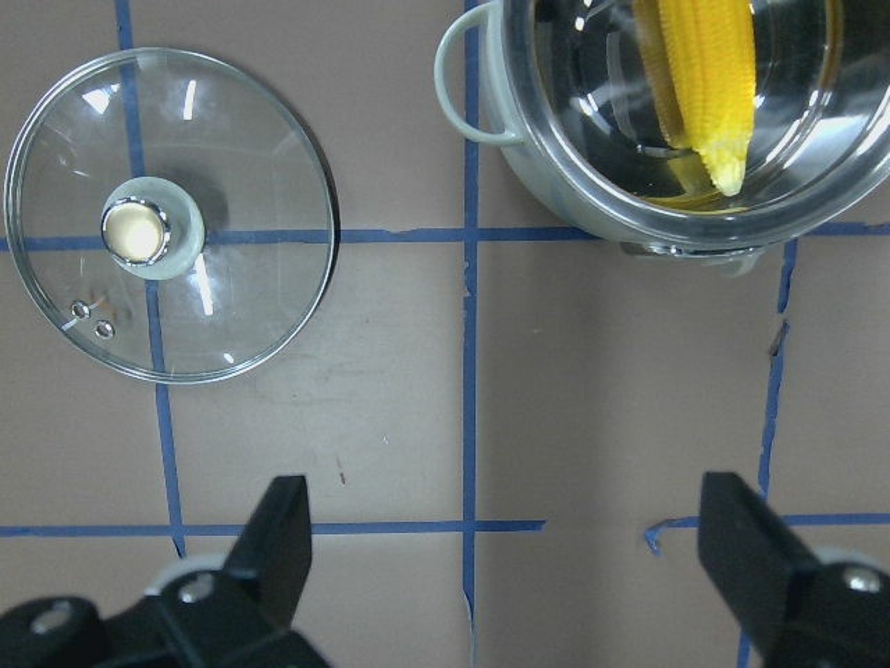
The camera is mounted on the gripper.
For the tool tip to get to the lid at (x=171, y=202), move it 209 mm to the left, 66 mm up and 291 mm forward.
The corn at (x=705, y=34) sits 316 mm from the gripper's fingertips.
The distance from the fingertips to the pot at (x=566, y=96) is 334 mm.
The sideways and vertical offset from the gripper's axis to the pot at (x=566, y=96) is 54 mm to the right and 134 mm up.
